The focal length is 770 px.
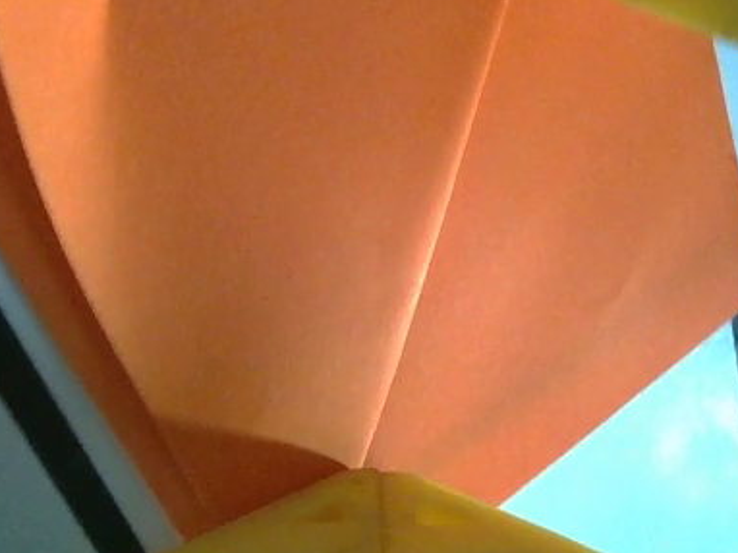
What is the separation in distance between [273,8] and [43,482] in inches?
2.02

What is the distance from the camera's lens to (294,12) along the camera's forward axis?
0.076 meters

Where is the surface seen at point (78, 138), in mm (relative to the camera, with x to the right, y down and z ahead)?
(-26, -12, 68)

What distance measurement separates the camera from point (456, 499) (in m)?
0.084

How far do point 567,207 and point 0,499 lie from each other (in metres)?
0.075

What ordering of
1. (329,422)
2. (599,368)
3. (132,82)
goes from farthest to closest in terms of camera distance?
(599,368), (329,422), (132,82)

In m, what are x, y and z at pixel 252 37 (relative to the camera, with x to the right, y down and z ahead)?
(-0.012, -0.024, 0.074)

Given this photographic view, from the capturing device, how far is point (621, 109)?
105 millimetres

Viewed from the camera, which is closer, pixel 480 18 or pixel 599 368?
pixel 480 18

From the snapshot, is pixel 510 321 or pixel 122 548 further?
pixel 510 321

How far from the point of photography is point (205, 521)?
8.4cm

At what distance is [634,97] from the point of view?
106mm

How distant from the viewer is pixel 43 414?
0.072 m

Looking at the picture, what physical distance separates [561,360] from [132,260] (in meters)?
0.063

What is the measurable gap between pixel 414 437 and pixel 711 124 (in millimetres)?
66

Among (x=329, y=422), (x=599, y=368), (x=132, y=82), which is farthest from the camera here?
(x=599, y=368)

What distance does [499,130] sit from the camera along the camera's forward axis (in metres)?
0.094

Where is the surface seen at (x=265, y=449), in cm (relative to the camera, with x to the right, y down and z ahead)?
(-1.1, 1.9, 8.6)

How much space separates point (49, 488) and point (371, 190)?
0.147 ft

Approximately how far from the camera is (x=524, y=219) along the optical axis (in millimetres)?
100

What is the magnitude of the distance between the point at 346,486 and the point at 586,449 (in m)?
0.047

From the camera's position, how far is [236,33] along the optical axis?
7.3cm

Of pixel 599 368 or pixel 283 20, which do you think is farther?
pixel 599 368
